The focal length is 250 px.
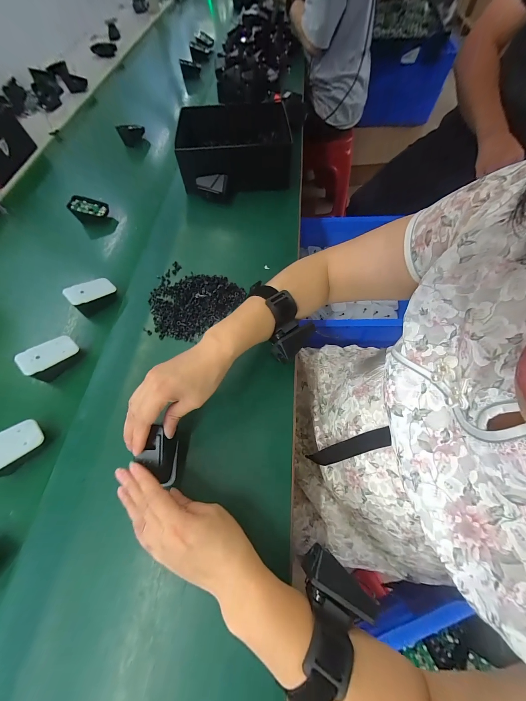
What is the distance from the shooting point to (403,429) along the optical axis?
248 millimetres

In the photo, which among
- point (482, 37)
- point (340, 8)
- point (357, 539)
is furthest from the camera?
point (340, 8)

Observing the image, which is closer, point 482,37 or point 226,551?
point 226,551

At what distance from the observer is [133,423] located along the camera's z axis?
0.261 metres

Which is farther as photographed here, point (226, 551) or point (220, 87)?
point (220, 87)

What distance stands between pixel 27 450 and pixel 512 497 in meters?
0.473

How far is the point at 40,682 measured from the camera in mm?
231

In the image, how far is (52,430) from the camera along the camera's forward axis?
33.6cm

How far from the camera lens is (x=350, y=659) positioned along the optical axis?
0.197m

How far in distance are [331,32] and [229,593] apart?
4.181 feet

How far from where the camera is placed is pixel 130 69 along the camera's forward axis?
85.3 cm

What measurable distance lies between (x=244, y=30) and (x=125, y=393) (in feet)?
3.764

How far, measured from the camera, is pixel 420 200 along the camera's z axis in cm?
83.8

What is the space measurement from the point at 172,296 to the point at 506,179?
0.413m

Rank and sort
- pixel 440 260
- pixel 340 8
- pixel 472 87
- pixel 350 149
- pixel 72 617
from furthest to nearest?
1. pixel 350 149
2. pixel 340 8
3. pixel 472 87
4. pixel 72 617
5. pixel 440 260

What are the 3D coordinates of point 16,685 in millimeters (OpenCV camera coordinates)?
(-224, 305, 230)

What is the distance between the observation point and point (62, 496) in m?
0.305

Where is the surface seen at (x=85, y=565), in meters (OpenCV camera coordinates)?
(-0.191, 0.231, 0.273)

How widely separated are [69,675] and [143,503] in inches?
6.37

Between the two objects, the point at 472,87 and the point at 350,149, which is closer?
the point at 472,87

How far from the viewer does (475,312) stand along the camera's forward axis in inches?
7.56

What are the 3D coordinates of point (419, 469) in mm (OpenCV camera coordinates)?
(139, 106, 226)

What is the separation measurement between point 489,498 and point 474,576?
0.176ft
